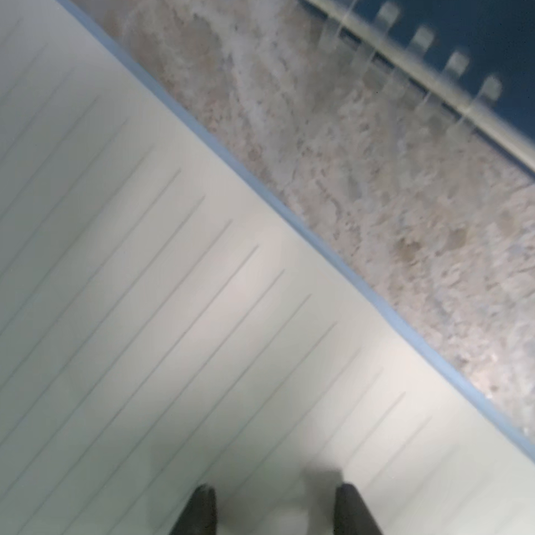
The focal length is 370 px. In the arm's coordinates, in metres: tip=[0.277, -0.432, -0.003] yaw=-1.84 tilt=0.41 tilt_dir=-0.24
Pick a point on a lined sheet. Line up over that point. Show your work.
Lined sheet: pixel (50, 329)
Going straight down, the gripper lands at: (276, 496)
Gap right in the image ≈ -0.056 m
Gap up in the image ≈ 0.041 m
Image right, in the arm's axes = (cos(yaw), sin(yaw)) = (cos(-1.84), sin(-1.84)) = (-0.266, -0.964)
Image up, in the arm's axes = (-sin(yaw), cos(yaw)) = (0.964, -0.266)
Move = gap right × image right + gap up × image up = -0.056 × (-0.266, -0.964) + 0.041 × (0.964, -0.266) = (0.054, 0.043) m
Target = tip + move = (0.277, -0.432) + (0.054, 0.043) = (0.331, -0.389) m
Distance to move = √(0.054² + 0.043²) = 0.069 m
Lined up already (within 0.02 m)? 0.069 ≥ 0.02, so no
